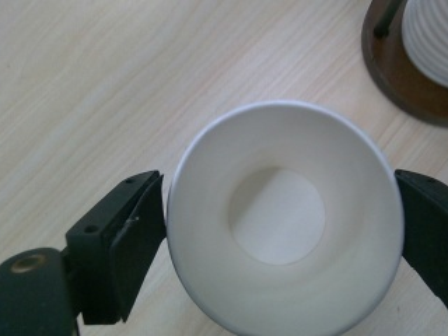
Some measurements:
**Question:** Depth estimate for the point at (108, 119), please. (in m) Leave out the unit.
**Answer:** 0.189

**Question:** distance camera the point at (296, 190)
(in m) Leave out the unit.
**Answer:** 0.145

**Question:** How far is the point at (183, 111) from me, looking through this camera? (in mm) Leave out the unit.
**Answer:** 183

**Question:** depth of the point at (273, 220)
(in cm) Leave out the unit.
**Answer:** 14.7

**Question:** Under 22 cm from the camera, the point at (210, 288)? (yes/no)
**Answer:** yes

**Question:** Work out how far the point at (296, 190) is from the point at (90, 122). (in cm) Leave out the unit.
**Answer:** 13.0

